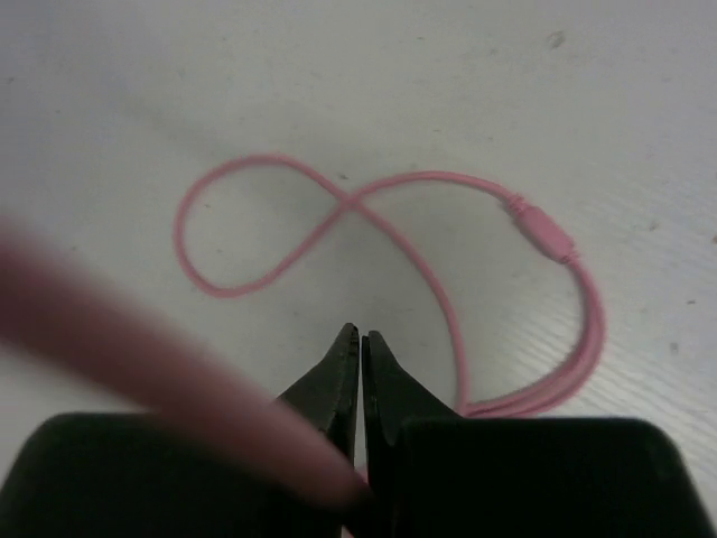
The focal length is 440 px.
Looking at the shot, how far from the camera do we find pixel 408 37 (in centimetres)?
20.9

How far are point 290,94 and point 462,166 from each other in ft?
0.314

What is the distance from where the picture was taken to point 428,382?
19.7 centimetres

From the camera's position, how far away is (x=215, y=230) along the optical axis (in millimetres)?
232

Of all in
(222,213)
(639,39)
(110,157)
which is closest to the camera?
(639,39)

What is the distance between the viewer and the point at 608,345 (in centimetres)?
17.8

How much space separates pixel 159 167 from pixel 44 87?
0.104 metres

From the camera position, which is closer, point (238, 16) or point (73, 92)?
point (238, 16)

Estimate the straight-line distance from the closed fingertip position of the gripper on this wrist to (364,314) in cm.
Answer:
5.9

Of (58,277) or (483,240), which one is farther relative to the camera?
(58,277)

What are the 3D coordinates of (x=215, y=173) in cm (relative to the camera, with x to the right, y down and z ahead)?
(-7.6, -5.4, 23.4)

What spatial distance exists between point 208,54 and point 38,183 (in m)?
0.134

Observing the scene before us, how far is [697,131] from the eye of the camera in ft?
0.568

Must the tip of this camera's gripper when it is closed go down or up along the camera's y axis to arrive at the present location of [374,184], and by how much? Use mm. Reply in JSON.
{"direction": "up", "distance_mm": 66}

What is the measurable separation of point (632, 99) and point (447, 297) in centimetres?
11.3

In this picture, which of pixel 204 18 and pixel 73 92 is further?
pixel 73 92

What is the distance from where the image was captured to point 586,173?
0.603 feet

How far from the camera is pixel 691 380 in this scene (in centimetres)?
16.9

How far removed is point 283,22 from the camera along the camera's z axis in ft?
0.746

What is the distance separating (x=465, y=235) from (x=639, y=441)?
16.8 cm

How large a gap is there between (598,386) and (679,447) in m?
0.036

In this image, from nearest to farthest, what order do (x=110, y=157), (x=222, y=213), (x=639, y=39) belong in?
(x=639, y=39)
(x=222, y=213)
(x=110, y=157)

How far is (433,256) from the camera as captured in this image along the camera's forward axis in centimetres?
19.9

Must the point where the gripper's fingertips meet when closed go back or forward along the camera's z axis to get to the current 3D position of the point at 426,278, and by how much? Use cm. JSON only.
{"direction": "forward", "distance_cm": 5.1}

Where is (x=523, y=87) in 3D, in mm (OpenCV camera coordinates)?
(73, -83, 193)

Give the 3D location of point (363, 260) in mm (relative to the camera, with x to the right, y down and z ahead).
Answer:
(2, -7, 208)

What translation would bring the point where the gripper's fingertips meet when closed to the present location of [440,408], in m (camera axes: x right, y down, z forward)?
(0.017, 0.002, -0.067)
